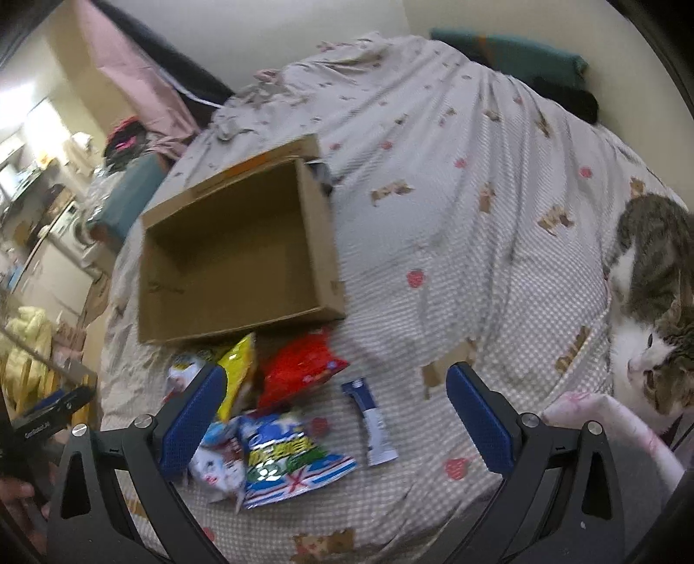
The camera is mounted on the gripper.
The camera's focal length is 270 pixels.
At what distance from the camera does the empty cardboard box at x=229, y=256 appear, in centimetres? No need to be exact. 40 centimetres
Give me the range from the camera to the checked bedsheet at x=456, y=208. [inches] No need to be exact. 13 inches
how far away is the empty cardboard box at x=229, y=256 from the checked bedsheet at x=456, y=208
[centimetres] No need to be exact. 35 centimetres
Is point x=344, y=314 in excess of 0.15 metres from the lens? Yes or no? Yes
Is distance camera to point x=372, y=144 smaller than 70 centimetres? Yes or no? Yes
